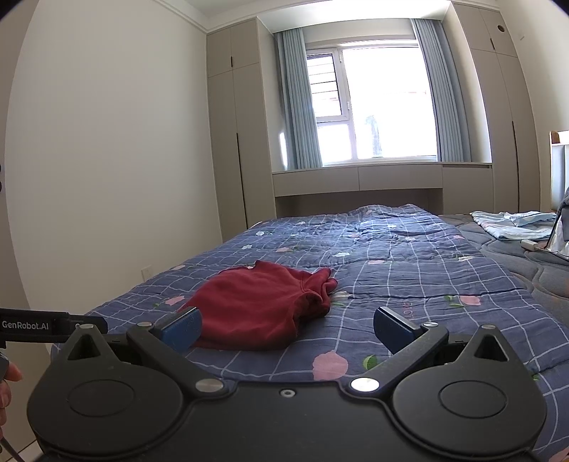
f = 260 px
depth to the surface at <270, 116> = 2.13 m.
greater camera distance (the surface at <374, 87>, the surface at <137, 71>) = The surface at <374, 87>.
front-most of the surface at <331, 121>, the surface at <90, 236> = The surface at <90, 236>.
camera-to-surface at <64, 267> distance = 0.95 m.
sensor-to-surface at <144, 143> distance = 1.47 m.
